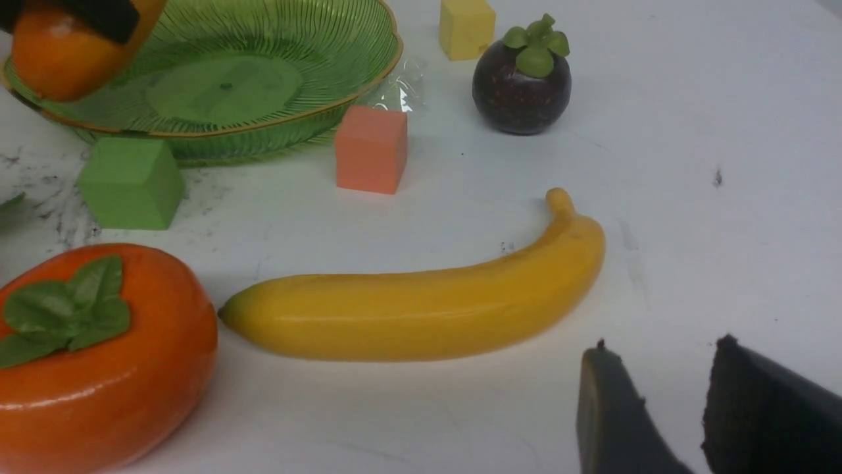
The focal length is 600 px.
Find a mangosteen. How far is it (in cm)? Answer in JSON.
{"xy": [521, 74], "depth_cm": 37.1}
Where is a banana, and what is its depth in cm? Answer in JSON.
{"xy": [434, 315], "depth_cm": 25.4}
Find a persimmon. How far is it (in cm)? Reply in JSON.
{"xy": [109, 318], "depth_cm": 20.5}
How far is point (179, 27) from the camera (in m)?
0.475
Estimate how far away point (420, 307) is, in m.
0.255
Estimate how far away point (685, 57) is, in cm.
49.8
